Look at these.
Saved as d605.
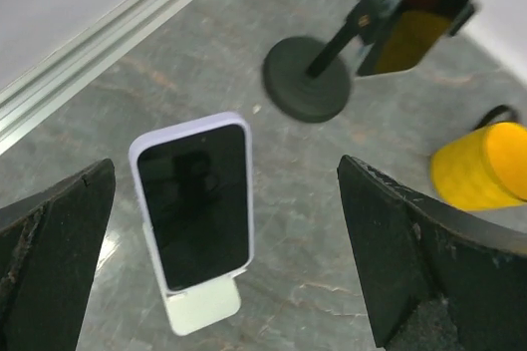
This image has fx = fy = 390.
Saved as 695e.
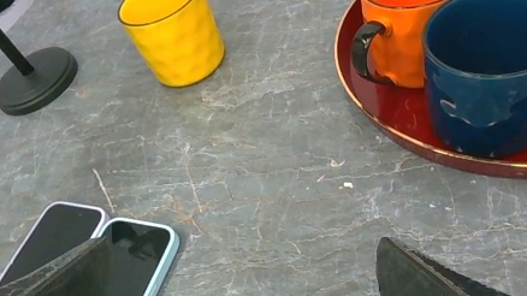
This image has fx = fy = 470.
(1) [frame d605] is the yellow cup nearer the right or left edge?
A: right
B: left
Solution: A: right
